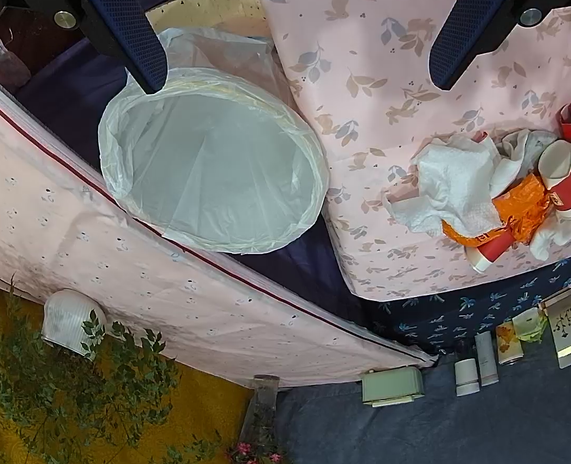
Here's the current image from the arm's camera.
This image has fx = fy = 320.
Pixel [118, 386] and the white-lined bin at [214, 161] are 0.539 meters apart.
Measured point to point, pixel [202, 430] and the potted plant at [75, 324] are 0.678 meters apart.
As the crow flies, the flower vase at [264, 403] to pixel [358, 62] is 1.188 meters.
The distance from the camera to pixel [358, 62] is 0.227 meters.
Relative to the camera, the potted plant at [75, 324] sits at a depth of 0.582 meters.
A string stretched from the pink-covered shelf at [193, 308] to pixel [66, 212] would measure 0.303 meters.
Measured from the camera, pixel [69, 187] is 0.324 meters away.
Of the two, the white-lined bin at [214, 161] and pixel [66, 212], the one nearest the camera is pixel [66, 212].
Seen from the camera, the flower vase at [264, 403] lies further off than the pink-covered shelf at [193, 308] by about 0.515 meters.
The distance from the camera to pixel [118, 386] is 0.595 meters.
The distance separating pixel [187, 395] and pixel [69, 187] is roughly 0.971 meters.
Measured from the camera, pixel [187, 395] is 1.041 meters away.
